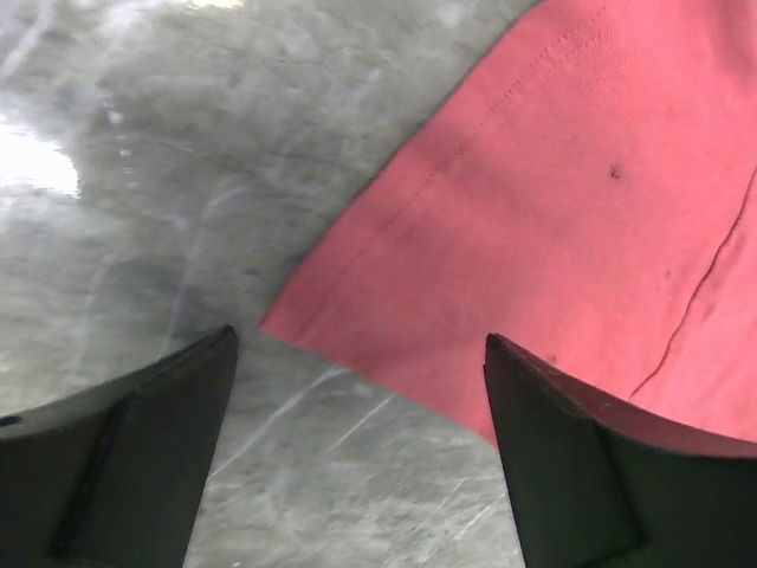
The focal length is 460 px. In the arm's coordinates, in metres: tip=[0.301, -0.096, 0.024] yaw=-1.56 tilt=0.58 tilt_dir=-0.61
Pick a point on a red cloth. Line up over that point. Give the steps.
Red cloth: at (569, 212)
Going straight down, the gripper lands at: (344, 319)
Gap right in the image: about 0.088 m
Gap up in the image: about 0.032 m
Image right, in the arm's axes = (cos(yaw), sin(yaw)) = (cos(-1.56), sin(-1.56)) = (0.011, -1.000)
Image up, in the arm's axes = (-sin(yaw), cos(yaw)) = (1.000, 0.011)
Move = gap right * image right + gap up * image up = 0.088 * (0.011, -1.000) + 0.032 * (1.000, 0.011) = (0.033, -0.088) m
New position = tip + move = (0.301, -0.096) + (0.033, -0.088) = (0.334, -0.184) m
Length of the move = sqrt(0.033^2 + (-0.088)^2) = 0.094 m
Already lined up (within 0.02 m)? 0.094 >= 0.02, so no
